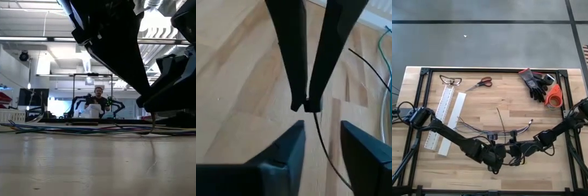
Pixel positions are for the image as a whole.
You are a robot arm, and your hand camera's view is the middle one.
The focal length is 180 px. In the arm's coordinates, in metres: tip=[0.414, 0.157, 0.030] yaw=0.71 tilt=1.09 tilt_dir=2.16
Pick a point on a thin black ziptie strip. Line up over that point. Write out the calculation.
Thin black ziptie strip: pixel (320, 133)
Where the gripper would land: (307, 157)
Offset right in the image ≈ 0.011 m
Offset up in the image ≈ 0.024 m
Image right, in the arm's axes = (cos(yaw), sin(yaw)) = (cos(0.71), sin(0.71)) = (0.758, 0.652)
Image up, in the arm's axes = (-sin(yaw), cos(yaw)) = (-0.652, 0.758)
Move = offset right × image right + offset up × image up = 0.011 × (0.758, 0.652) + 0.024 × (-0.652, 0.758) = (-0.007, 0.025) m
New position = tip + move = (0.414, 0.157) + (-0.007, 0.025) = (0.407, 0.182) m
Distance to move = √((-0.007)² + 0.025²) = 0.026 m
Lined up to begin with (within 0.02 m)? 0.026 ≥ 0.02, so no
